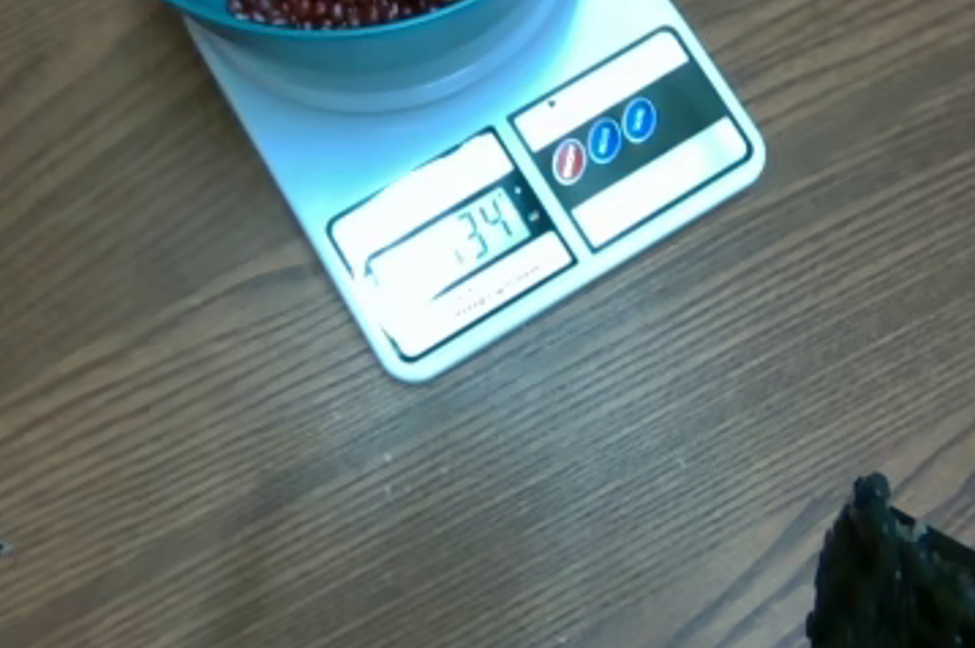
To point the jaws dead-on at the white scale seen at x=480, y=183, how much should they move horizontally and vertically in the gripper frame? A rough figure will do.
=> right: 2 cm / down: 5 cm
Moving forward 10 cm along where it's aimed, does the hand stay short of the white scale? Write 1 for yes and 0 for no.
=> 1
